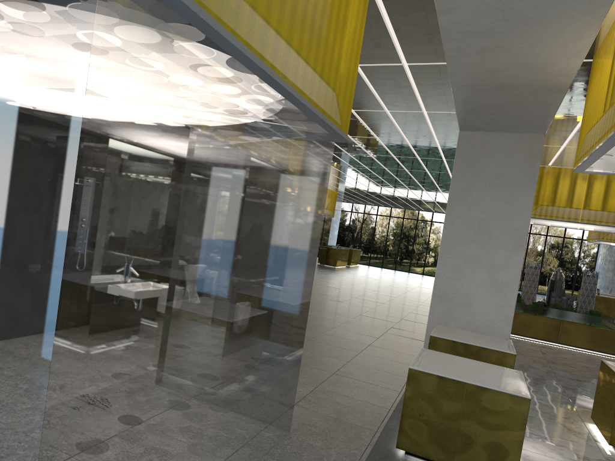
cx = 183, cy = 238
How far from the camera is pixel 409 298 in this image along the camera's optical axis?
25329mm

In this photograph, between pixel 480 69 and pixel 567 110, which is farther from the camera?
pixel 567 110

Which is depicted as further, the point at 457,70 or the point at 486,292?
the point at 486,292

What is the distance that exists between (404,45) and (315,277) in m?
22.0

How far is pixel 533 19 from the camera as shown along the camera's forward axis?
574 centimetres

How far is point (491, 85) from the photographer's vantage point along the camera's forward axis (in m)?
8.17

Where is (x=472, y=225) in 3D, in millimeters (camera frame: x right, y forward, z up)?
(6443, 11386, 287)

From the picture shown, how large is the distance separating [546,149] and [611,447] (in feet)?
31.6

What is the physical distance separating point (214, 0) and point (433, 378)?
526 cm

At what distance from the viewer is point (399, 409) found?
8327 mm

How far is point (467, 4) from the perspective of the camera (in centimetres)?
561

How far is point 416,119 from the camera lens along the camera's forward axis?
13.3 metres

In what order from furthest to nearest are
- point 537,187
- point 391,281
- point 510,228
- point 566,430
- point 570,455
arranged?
point 391,281
point 537,187
point 510,228
point 566,430
point 570,455

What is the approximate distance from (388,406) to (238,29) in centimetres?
704

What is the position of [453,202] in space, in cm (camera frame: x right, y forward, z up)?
(612, 1160, 81)

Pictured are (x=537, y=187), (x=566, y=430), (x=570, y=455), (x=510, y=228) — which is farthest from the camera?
(x=537, y=187)

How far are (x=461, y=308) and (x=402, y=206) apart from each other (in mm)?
36629

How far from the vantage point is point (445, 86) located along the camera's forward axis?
1028 centimetres

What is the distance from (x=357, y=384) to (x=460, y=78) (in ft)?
18.0

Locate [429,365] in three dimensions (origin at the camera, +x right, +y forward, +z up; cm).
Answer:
(317, 662, -165)

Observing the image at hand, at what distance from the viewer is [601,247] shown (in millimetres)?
40300

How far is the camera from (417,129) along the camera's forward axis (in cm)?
1450

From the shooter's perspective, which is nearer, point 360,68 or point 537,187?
point 360,68
